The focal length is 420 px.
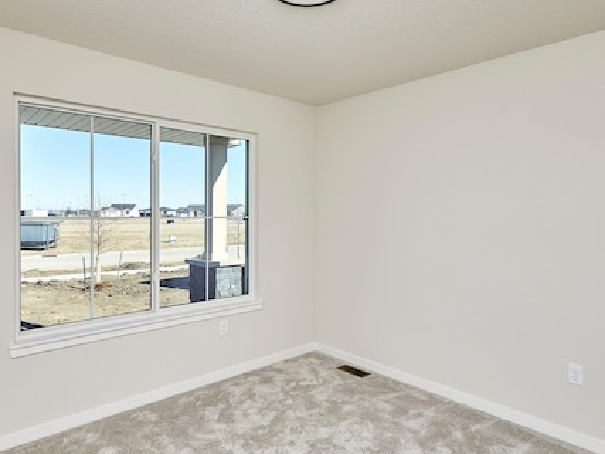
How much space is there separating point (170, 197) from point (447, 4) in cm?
230

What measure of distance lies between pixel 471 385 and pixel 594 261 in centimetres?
121

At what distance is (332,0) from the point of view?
82.1 inches

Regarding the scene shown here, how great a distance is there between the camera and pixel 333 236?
13.6ft

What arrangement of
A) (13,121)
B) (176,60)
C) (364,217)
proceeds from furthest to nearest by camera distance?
1. (364,217)
2. (176,60)
3. (13,121)

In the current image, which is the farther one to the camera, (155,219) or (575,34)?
(155,219)

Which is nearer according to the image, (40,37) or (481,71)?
(40,37)

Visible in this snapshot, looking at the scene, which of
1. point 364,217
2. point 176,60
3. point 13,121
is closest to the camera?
point 13,121

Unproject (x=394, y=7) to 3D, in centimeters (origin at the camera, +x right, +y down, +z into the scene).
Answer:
(48, -114, 220)

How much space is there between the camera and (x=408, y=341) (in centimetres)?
354

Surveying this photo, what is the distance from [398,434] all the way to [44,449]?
6.98ft

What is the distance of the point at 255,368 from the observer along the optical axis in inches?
148

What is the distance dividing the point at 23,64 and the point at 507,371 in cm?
368

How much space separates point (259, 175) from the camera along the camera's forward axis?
12.5ft

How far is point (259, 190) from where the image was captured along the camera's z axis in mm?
3820

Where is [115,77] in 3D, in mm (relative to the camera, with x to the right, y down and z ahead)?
(-1296, -1036, 2866)

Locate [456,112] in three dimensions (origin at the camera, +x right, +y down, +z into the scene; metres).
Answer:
(1.15, -0.85, 3.19)

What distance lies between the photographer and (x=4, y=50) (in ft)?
7.90

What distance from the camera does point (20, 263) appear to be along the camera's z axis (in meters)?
2.61

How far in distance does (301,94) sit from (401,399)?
105 inches

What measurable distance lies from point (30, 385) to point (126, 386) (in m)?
0.62

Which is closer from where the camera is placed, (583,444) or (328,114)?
(583,444)

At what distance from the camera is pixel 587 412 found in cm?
260
